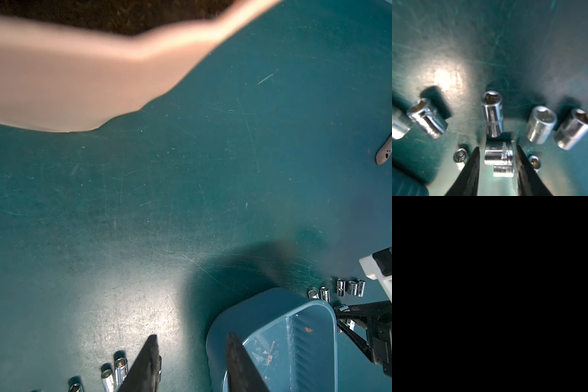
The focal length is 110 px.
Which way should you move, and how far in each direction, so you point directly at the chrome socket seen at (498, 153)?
2 mm right; 14 mm up
